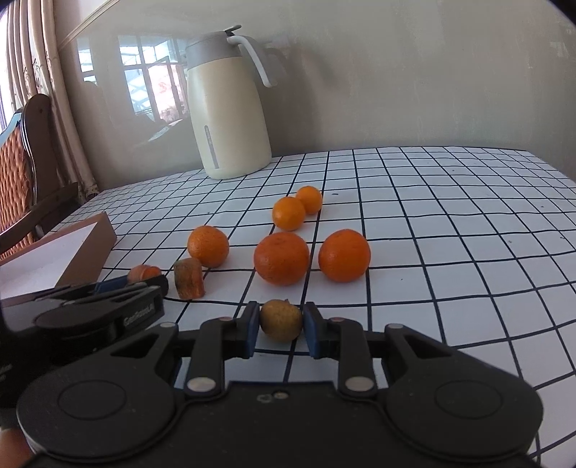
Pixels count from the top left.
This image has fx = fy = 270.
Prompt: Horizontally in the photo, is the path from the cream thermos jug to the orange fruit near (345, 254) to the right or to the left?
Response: right

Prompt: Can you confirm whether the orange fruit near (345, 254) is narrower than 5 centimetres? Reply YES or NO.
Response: YES.

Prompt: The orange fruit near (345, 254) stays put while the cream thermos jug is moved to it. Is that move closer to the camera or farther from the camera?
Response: closer

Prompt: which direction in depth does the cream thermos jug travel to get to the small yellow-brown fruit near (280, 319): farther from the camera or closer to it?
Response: closer

